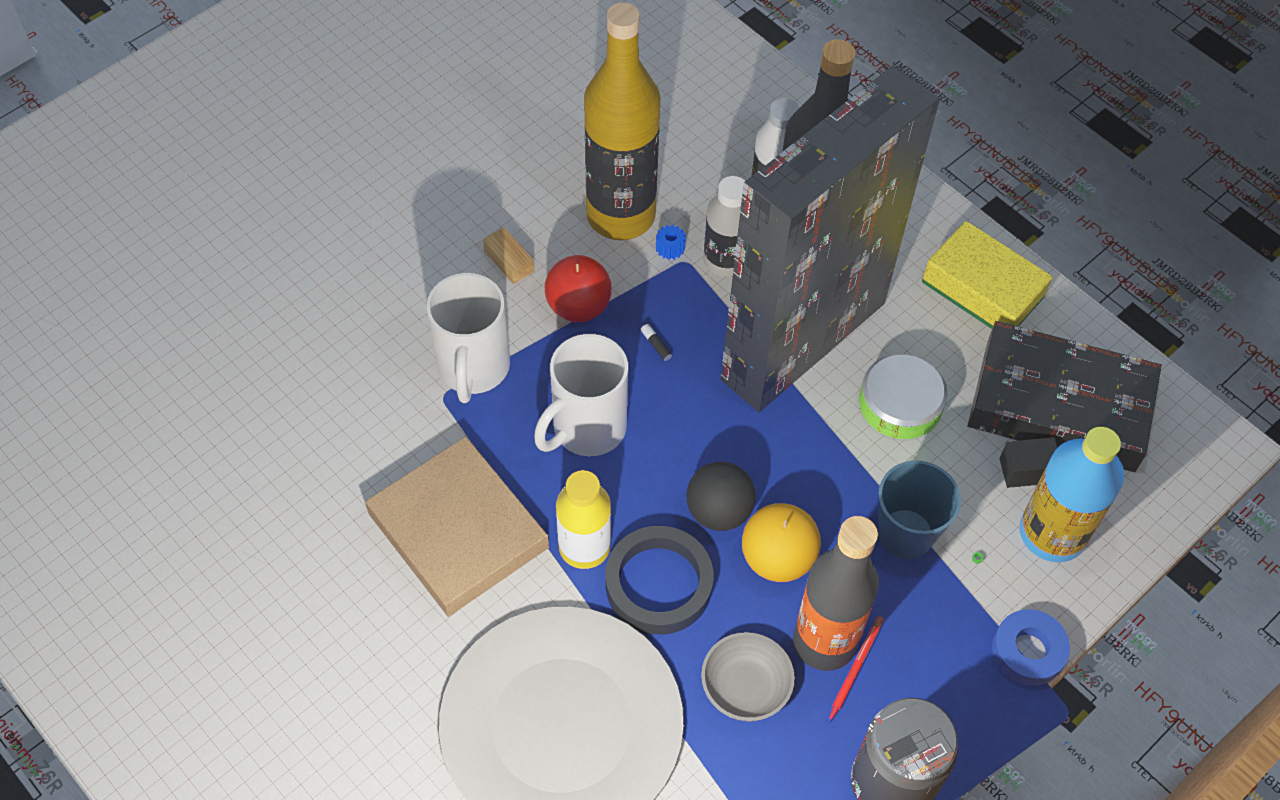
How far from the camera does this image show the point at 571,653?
1458 millimetres

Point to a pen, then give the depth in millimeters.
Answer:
[856,666], 1455 millimeters

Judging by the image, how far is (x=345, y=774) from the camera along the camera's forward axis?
1.40 metres

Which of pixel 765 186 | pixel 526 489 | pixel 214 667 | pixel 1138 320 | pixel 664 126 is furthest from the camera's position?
pixel 1138 320

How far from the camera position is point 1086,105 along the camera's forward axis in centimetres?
261.2

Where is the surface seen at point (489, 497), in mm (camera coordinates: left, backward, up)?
(144, -1512, -93)

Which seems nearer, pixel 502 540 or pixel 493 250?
pixel 502 540

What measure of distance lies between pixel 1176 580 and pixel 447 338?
3.856ft

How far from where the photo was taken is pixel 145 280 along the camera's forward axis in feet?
5.48

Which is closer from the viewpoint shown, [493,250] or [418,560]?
[418,560]

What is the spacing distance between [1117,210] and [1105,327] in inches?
35.89

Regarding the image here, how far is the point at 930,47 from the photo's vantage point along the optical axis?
2671mm

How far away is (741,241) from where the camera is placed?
1405 millimetres

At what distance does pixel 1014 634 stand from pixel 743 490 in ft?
0.93

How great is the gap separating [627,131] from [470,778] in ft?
2.08

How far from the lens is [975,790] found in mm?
2024

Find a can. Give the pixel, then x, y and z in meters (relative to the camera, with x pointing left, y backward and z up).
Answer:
(902, 396), at (-0.261, -1.572, 0.003)

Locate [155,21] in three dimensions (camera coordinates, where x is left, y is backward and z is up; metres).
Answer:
(0.819, -2.671, 0.640)

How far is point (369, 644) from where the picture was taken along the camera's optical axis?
1.47 meters
